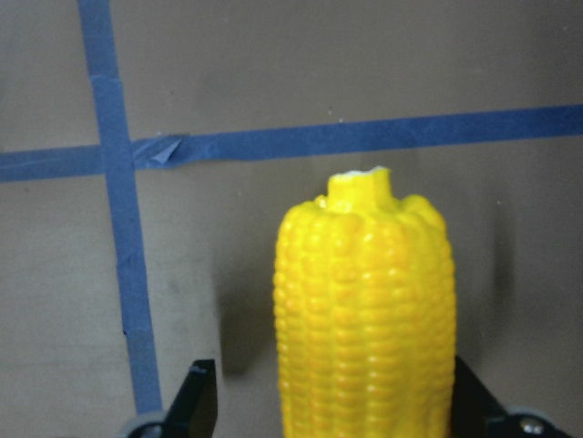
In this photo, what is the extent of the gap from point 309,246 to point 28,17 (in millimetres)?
121

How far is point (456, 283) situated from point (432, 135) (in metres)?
0.053

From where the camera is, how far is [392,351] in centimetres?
10.4

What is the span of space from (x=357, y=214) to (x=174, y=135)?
0.235 ft

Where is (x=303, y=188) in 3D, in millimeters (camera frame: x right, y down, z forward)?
(4, -11, 145)

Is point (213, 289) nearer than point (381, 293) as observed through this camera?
No

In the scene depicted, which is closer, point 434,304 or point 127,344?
point 434,304

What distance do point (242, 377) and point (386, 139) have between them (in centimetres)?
10.0

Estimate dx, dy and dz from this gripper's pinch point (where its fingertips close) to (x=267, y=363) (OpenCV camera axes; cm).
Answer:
(-2.2, -0.6, -0.6)

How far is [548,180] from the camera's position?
0.144 meters

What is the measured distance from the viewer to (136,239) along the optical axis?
149 millimetres

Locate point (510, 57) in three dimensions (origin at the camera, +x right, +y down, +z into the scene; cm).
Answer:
(7.1, -5.4, 13.8)

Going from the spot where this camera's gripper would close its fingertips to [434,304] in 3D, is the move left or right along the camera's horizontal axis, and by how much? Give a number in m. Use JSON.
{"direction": "right", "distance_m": 0.023}

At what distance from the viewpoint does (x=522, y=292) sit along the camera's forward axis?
0.150m

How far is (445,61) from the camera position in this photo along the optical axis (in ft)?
0.455

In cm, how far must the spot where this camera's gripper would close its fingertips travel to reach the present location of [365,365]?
6.0

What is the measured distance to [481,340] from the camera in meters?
0.153

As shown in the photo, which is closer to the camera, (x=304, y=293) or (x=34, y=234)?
(x=304, y=293)

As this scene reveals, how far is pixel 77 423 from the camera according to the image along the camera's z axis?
0.159m

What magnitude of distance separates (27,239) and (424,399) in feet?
0.458

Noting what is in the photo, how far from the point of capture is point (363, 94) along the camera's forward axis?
0.141 metres

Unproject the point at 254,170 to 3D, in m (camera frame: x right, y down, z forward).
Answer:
(-0.013, -0.017, 0.145)

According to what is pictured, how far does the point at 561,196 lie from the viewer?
145mm

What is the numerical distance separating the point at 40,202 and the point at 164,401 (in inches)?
3.34
